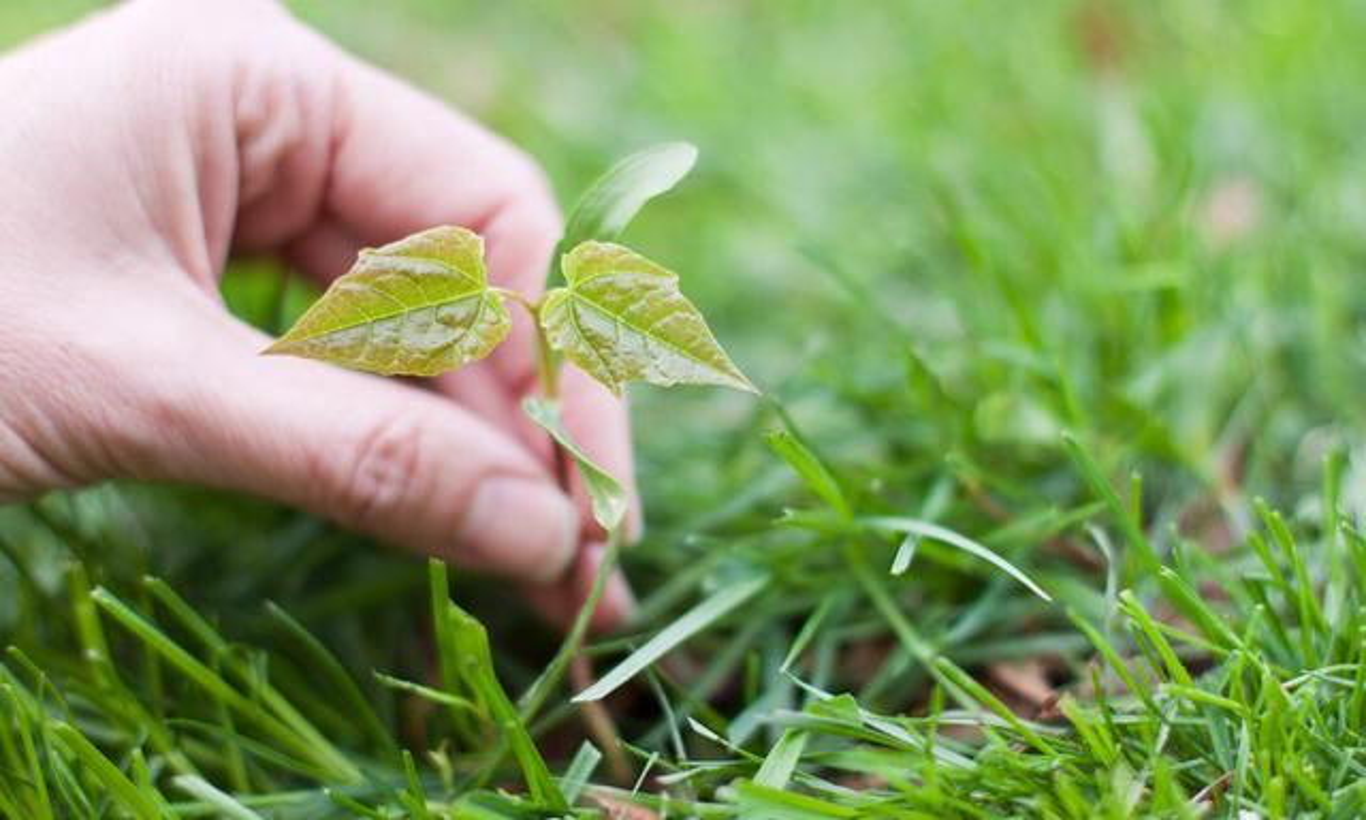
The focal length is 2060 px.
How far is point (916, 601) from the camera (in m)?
0.409
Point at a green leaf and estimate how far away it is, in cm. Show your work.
Location: (406, 308)
Endpoints: (265, 351), (496, 291)
Span in the image = √((496 - 265)² + (351 - 291)²) = 239 px
Actual span ≈ 3.6 cm
Distance from the camera = focal length · actual span / span in the image = 2060 · 3.6 / 239 = 31.0 cm
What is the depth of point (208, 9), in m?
0.376
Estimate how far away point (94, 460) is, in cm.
35.5
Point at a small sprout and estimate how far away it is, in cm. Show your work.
Location: (575, 321)
Endpoints: (267, 351), (677, 287)
Span in the image = √((677 - 267)² + (351 - 287)²) = 415 px
Actual span ≈ 6.3 cm
Distance from the camera = focal length · actual span / span in the image = 2060 · 6.3 / 415 = 31.3 cm
